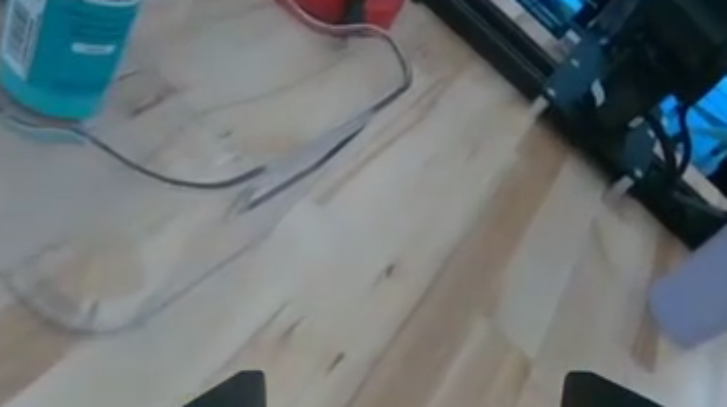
Operator: If you cut the picture in two and binned the half without the part of the box seen at x=202, y=161, which half, left or right, did you bin? Answer in JSON.
Robot: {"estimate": "right"}
Operator: Say someone nudges the blue bottle seen at x=80, y=7 straight away from the middle of the picture. Would it slide right or left? Answer in JSON.
Robot: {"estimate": "left"}
